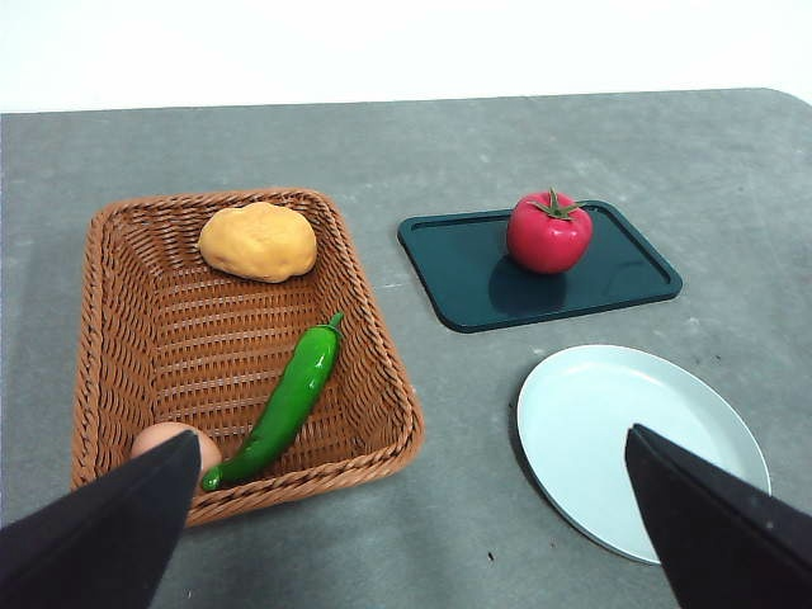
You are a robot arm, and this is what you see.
> With respect to the gripper, is the green pepper at (287, 402) located on the left or on the right?
Left
> How far must you still advance to be level with the green pepper at (287, 402)? In cm, please.
23.3 cm
